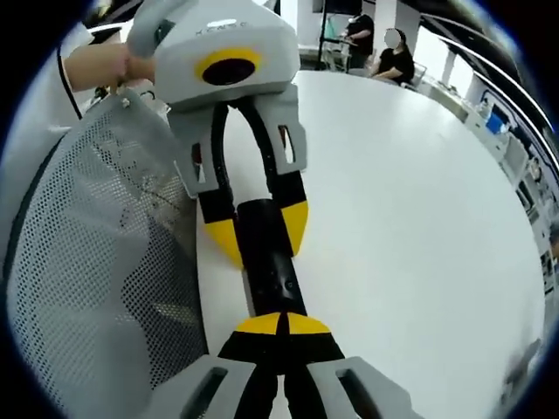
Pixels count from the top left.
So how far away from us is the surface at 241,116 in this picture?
approx. 30.3 centimeters
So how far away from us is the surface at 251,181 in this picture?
approx. 21.6 centimeters
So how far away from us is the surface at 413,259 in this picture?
approx. 16.3 centimeters
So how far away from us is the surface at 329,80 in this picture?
approx. 45.0 centimeters
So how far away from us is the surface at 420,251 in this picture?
approx. 16.7 centimeters
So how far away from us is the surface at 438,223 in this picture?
approx. 18.5 centimeters
